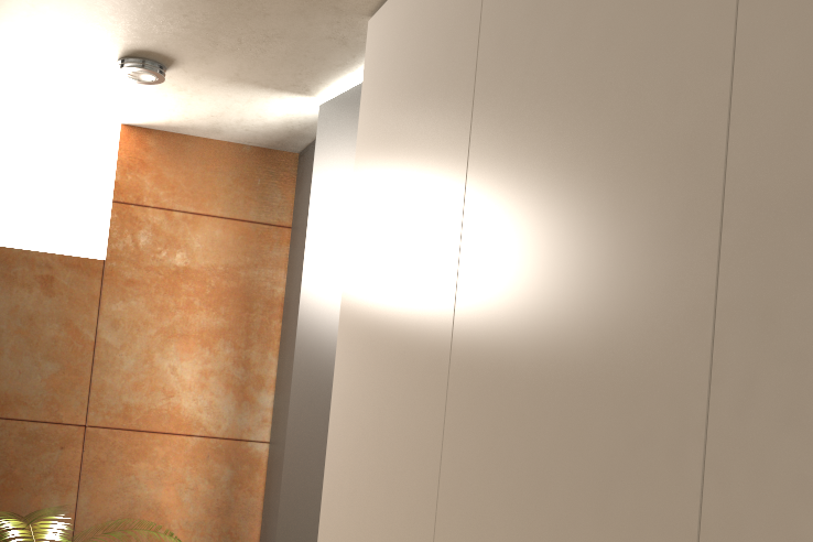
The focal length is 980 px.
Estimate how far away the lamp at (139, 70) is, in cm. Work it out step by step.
Edges: (119, 68), (165, 73)
Physical span ~ 16.3 cm
Apparent span = sqrt((165 - 119)**2 + (73 - 68)**2) = 46 px
Distance from the camera = focal length * physical span / apparent span = 980 * 16.3 / 46 = 347.3 cm
